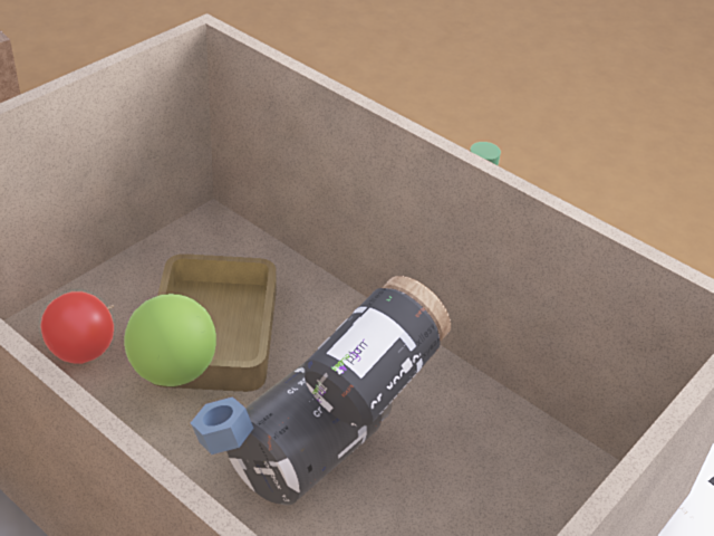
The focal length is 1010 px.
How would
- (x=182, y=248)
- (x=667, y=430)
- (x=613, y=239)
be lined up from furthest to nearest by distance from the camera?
(x=182, y=248) > (x=613, y=239) > (x=667, y=430)

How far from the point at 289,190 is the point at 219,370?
21.7cm

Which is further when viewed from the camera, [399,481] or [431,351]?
[399,481]

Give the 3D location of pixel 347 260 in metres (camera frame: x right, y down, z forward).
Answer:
(-0.010, -0.007, 1.018)

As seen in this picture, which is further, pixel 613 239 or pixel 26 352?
pixel 613 239

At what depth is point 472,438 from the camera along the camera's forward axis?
898mm

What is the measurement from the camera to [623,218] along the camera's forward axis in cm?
264.8

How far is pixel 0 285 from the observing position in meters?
0.945

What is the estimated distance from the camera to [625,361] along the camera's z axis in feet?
2.715

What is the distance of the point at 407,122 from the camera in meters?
0.878

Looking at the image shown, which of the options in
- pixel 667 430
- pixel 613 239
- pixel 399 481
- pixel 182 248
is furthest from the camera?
pixel 182 248

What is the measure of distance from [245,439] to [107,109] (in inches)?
13.75

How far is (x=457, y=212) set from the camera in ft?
2.875

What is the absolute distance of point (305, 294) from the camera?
3.360 ft

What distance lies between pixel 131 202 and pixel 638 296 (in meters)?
0.520

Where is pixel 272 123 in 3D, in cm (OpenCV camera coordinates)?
(-8.3, -14.2, 99.2)

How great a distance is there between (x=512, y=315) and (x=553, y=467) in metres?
0.137

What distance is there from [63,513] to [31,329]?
268mm

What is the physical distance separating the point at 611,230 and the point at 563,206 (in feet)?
0.143

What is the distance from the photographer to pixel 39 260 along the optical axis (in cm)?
96.9

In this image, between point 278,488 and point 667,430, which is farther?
point 278,488

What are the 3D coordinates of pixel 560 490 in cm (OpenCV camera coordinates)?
(17.4, 19.0, 86.2)

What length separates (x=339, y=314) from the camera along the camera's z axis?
1.005m
